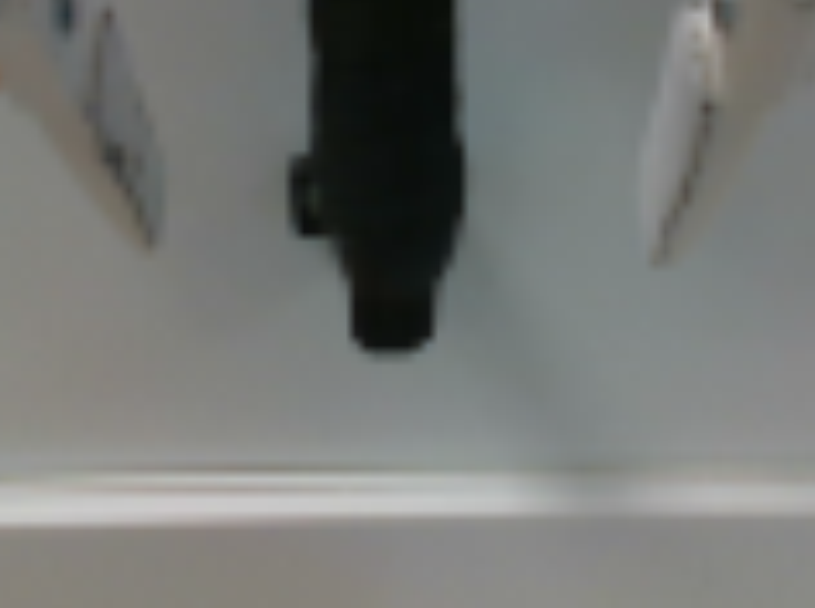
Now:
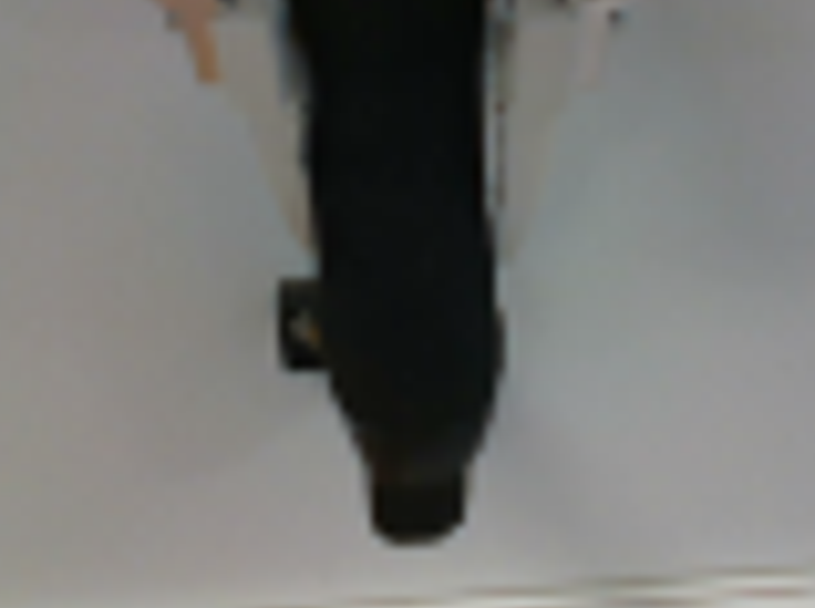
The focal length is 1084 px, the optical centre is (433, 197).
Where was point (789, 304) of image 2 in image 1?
[761, 196]
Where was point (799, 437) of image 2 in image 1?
[772, 327]
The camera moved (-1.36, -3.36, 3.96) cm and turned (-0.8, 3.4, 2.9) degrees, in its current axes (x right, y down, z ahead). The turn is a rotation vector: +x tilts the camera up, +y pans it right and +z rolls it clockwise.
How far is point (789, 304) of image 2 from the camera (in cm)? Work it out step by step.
Same point in image 1: (761, 196)
Lens distortion: small
Without the rotation = (761, 196) rotated by (0.8, -3.4, -2.9) degrees = (691, 166)
Disparity in y = 166 - 304 = -138 px
Pixels from centre = 166 - 197 = -31 px
Depth = (focal length * move down - pixels from centre * move ahead) / disparity = (1084 * (-3.36) - (-31) * 3.96) / (-138) = (-3642.24 - (-122.76)) / (-138) = -3519.48 / (-138) = 25.5 cm
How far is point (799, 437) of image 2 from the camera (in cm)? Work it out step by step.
Same point in image 1: (772, 327)
Lens distortion: small
Without the rotation = (772, 327) rotated by (0.8, -3.4, -2.9) degrees = (708, 294)
Disparity in y = 294 - 437 = -143 px
Pixels from centre = 294 - 197 = 97 px
Depth = (focal length * move down - pixels from centre * move ahead) / disparity = (1084 * (-3.36) - 97 * 3.96) / (-143) = (-3642.24 - 384.12) / (-143) = -4026.36 / (-143) = 28.2 cm
